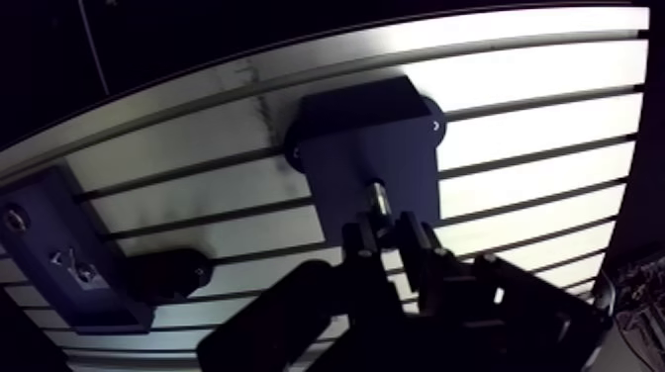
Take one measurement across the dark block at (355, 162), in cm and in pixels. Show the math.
Real size ≈ 7.6 cm
Endpoints: (302, 173), (438, 146)
Apparent size = √((438 − 302)² + (173 − 146)²) = 139 px
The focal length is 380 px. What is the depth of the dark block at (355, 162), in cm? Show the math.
Depth = focal length × real size / apparent size = 380 × 7.6 / 139 = 20.8 cm
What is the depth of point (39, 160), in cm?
29.0
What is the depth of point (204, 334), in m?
0.42
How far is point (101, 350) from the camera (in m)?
0.47
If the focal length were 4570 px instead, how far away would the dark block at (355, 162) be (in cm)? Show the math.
Depth = focal length × real size / apparent size = 4570 × 7.6 / 139 = 249.9 cm
